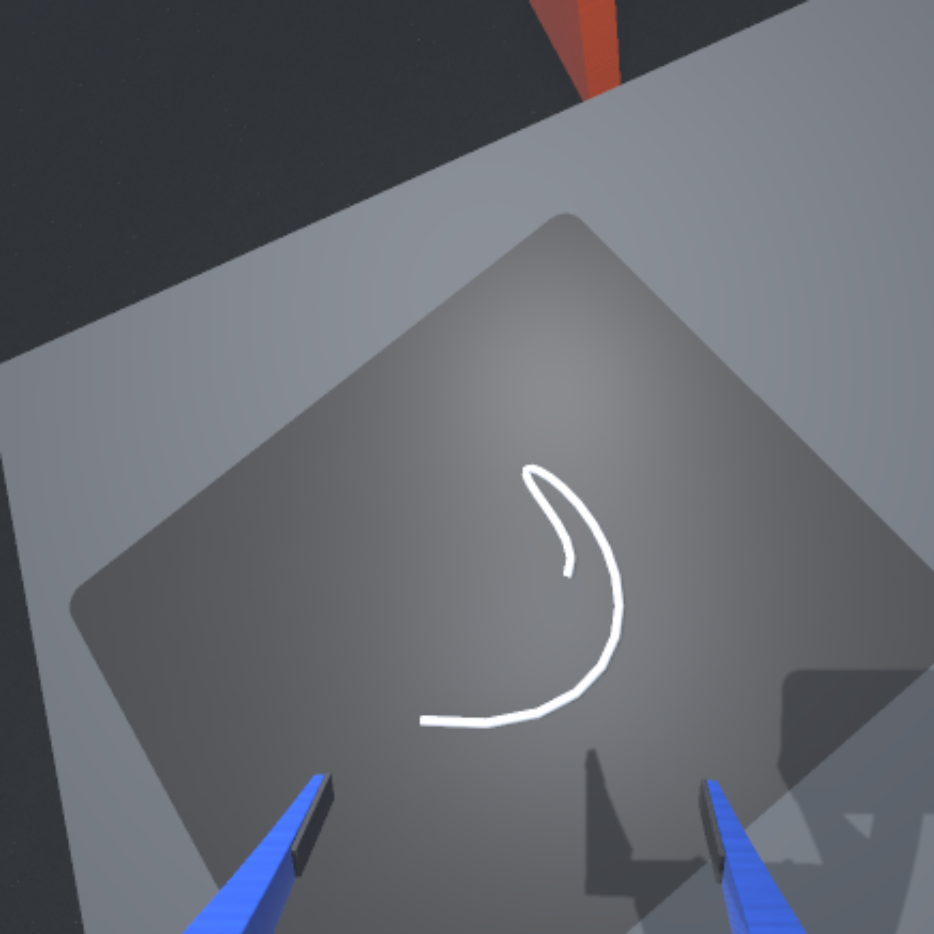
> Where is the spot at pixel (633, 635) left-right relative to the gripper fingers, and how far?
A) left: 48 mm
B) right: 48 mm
B
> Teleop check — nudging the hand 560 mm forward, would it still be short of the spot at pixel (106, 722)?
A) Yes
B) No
B
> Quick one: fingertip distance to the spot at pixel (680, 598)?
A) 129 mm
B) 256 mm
B
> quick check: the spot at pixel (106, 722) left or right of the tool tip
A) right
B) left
B
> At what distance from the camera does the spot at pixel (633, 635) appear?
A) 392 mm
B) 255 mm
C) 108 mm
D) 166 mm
A
